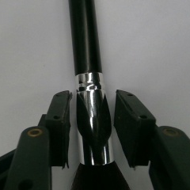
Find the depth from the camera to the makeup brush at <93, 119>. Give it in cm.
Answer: about 8.5 cm
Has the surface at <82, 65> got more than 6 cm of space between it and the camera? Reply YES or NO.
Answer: YES
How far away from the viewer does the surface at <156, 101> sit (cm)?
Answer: about 11.5 cm
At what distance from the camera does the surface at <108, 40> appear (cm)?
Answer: about 11.7 cm
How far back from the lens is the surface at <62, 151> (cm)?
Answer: about 7.1 cm
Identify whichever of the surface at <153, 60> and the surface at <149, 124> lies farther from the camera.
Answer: the surface at <153, 60>
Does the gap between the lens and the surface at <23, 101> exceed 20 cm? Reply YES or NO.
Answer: NO
